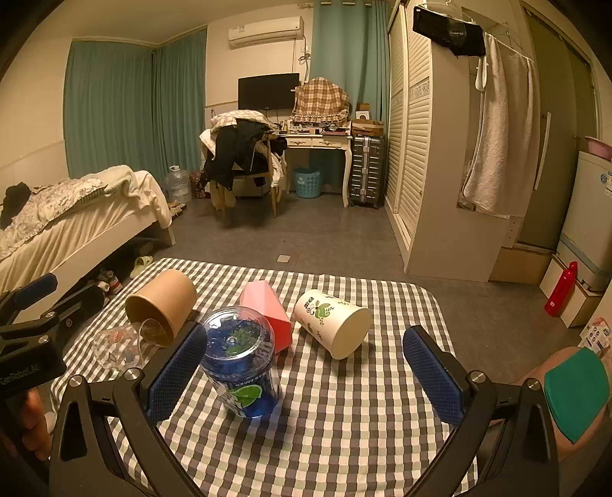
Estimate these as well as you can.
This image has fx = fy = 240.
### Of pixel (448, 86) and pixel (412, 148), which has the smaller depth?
Pretty sure it's pixel (448, 86).

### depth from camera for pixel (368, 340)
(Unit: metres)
I'd say 0.30 m.

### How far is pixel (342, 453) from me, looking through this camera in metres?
Estimated at 0.17 m.

